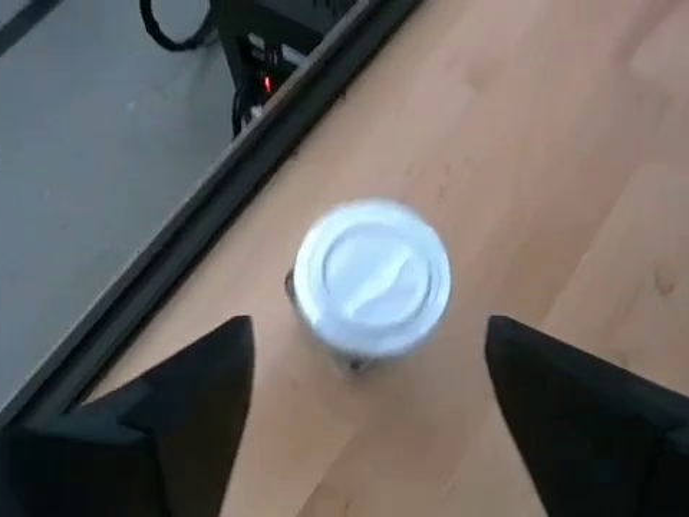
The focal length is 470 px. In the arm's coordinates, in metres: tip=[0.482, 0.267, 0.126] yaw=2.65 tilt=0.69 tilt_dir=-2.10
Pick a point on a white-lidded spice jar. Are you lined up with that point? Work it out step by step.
White-lidded spice jar: pixel (372, 277)
Spot straight below the gripper: (364, 353)
Error right in the image: about 0.003 m
Error up in the image: about 0.021 m
Image right, in the arm's axes = (cos(yaw), sin(yaw)) = (cos(2.65), sin(2.65)) = (-0.882, 0.472)
Image up, in the arm's axes = (-sin(yaw), cos(yaw)) = (-0.472, -0.882)
Move = error right * image right + error up * image up = 0.003 * (-0.882, 0.472) + 0.021 * (-0.472, -0.882) = (-0.013, -0.017) m
Goal = tip + move = (0.482, 0.267) + (-0.013, -0.017) = (0.469, 0.250) m
Distance to move = sqrt((-0.013)^2 + (-0.017)^2) = 0.021 m
Lined up (within 0.02 m)? 0.021 >= 0.02, so no
